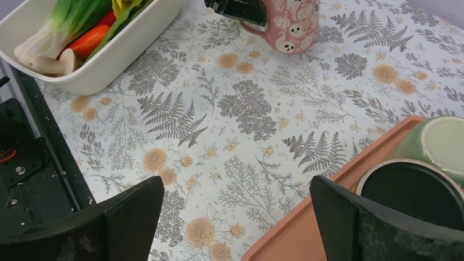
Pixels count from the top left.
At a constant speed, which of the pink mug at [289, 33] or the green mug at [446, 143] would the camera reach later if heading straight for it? the pink mug
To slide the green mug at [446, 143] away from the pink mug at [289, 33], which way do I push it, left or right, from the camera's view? right
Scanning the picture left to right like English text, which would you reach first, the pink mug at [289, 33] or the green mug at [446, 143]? the pink mug
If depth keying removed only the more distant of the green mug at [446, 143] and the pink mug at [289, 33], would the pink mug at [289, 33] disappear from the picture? yes
